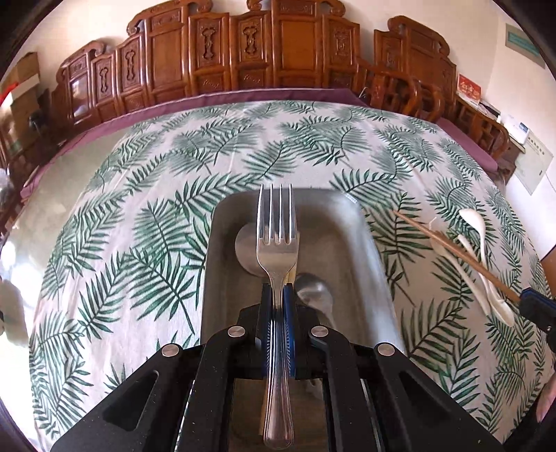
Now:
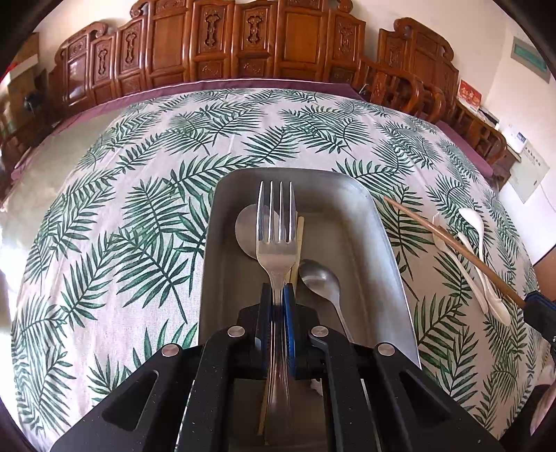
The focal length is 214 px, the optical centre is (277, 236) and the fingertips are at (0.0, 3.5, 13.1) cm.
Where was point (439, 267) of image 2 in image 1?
[437, 271]
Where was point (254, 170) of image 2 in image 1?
[252, 193]
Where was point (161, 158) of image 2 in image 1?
[166, 179]
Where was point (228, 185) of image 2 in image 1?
[228, 204]
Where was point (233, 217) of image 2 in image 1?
[234, 234]
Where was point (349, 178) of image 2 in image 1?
[343, 191]
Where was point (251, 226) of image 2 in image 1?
[251, 244]
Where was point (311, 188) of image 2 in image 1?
[304, 205]
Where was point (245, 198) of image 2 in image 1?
[245, 215]
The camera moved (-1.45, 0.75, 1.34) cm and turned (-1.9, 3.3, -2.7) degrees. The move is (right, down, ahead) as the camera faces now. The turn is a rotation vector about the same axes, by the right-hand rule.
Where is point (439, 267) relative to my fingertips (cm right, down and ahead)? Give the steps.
In image 1: (437, 271)
Lens distortion: too large to triangulate
Depth: about 19.3 cm
Right of the camera: about 18.6 cm
Down from the camera: about 3.5 cm
From the fingertips = (right, down, depth) - fingertips = (18.6, 3.5, 19.3) - (0.0, 3.5, 13.1) = (18.6, 0.0, 6.2) cm
Between the fingers? no
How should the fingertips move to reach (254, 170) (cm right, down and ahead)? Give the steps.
In image 1: (252, 193)
Lens distortion: small
With the camera's turn undone = (252, 193) rotated by (1.9, -3.3, 2.7) degrees = (241, 184)
Parallax in y = 184 - 170 = 14 px
Pixels from centre = 184 - 236 = -52 px
Depth = (focal length * move down - pixels from centre * move ahead) / parallax = (214 * 0.75 - (-52) * 1.34) / 14 = (160.5 - (-69.68)) / 14 = 230.18 / 14 = 16.4 cm
Right of the camera = (x - centre x) * depth / focal length = (254 - 277) * 16.4 / 214 = -1.8 cm
Down from the camera = (y - centre y) * depth / focal length = (170 - 236) * 16.4 / 214 = -5.1 cm
From the fingertips = (right, down, depth) - fingertips = (-1.8, -5.1, 16.4) - (0.0, 3.5, 13.1) = (-1.8, -8.6, 3.3) cm
Between the fingers? no
